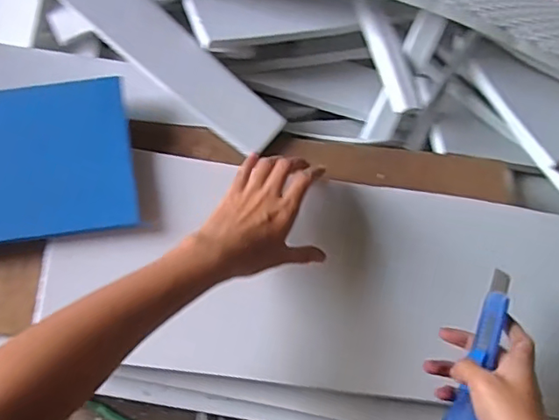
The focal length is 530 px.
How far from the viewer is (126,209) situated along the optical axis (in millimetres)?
491

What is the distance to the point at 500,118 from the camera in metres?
0.636

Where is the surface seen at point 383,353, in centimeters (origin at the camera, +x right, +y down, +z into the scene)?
(8.9, 12.8, 51.0)

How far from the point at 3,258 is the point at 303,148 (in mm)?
316

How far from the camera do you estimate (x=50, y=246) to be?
480mm

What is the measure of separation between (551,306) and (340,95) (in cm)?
29.9

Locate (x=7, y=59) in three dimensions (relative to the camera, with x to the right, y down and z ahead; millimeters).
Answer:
(-282, -156, 508)

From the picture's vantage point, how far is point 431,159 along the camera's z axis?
1.965ft

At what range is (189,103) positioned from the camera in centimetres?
55.2

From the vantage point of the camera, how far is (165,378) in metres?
0.489

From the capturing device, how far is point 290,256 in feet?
1.576

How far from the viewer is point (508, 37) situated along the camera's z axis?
581 mm

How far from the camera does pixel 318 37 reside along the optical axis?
624 mm

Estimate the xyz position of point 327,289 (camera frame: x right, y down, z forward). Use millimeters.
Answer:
(41, 73, 520)

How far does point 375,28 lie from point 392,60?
0.051 meters
